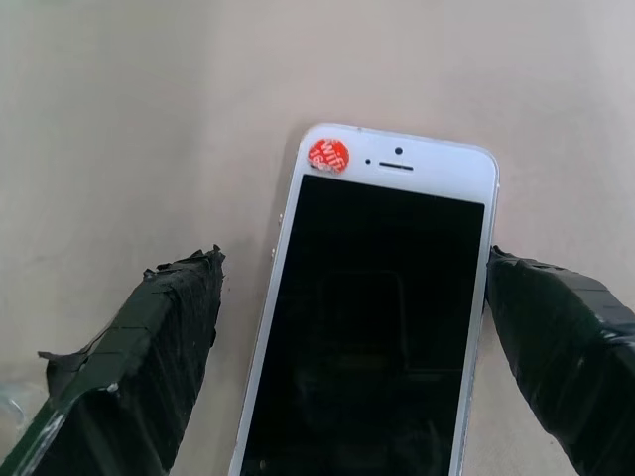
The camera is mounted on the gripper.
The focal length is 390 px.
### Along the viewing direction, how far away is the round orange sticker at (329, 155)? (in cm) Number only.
11.0

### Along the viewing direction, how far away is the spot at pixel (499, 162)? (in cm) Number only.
11.2

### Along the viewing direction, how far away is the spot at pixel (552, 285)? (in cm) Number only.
7.2

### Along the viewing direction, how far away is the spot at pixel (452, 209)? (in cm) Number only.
10.5

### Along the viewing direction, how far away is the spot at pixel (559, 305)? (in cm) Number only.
6.8

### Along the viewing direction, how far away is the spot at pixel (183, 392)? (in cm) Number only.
7.3

